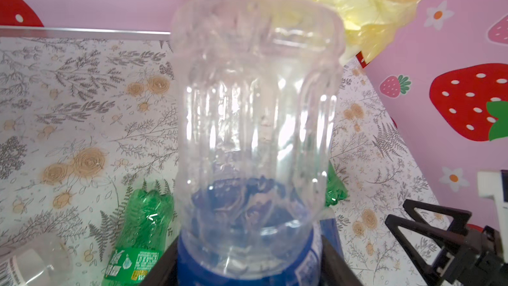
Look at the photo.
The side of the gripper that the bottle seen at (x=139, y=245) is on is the left.
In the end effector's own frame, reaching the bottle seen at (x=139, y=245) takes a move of 0.136 m left, 0.157 m down and 0.116 m forward.
